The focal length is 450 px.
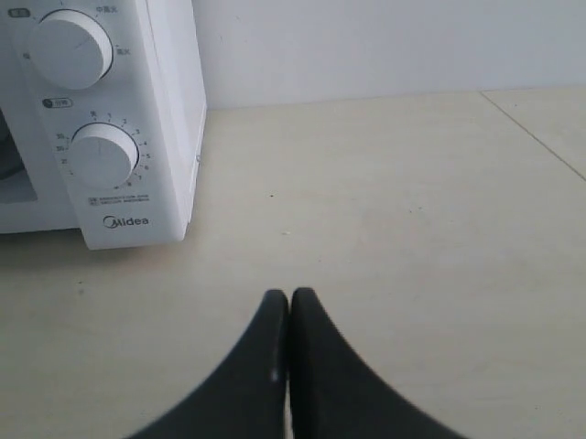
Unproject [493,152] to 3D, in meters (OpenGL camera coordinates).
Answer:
(0.242, 0.057, -0.545)

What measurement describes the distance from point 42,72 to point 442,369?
31.9 centimetres

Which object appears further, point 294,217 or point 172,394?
point 294,217

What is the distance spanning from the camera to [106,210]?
0.360 m

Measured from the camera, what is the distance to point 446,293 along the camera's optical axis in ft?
1.175

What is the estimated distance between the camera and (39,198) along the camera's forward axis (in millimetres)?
378

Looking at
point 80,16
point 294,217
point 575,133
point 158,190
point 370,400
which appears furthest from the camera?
point 575,133

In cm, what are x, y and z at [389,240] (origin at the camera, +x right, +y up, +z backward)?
(9.0, -3.8, -41.4)

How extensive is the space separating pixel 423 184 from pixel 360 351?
23.4cm

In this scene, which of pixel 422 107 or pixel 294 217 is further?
pixel 422 107

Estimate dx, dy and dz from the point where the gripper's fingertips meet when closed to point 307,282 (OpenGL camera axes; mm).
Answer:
(14, -36, -253)

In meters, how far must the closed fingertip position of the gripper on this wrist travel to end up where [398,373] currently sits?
0.211

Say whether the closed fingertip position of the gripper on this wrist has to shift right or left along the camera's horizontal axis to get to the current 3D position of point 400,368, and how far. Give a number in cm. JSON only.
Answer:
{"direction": "right", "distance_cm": 7.3}

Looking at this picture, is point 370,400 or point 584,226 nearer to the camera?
point 370,400

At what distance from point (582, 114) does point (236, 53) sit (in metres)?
0.484

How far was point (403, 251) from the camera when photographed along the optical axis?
1.313 feet

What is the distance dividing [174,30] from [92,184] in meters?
0.166

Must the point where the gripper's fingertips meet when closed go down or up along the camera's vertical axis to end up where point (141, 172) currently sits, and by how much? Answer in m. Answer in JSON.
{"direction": "up", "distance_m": 0.053}

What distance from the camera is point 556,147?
54.7cm

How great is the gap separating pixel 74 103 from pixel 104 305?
0.158 meters

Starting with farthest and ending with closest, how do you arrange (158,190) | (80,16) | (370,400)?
(158,190), (80,16), (370,400)

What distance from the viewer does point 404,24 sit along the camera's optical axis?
2.086ft

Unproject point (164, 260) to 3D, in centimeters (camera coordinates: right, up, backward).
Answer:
(-11.3, -5.4, -40.2)

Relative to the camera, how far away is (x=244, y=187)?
1.634ft

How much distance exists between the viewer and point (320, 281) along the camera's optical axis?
0.374 metres

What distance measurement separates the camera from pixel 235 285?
37.2 centimetres

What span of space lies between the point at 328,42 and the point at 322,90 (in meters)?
0.071
